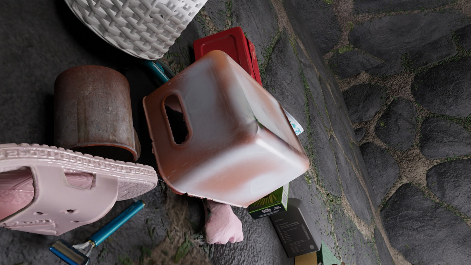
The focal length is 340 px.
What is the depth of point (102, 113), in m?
0.37
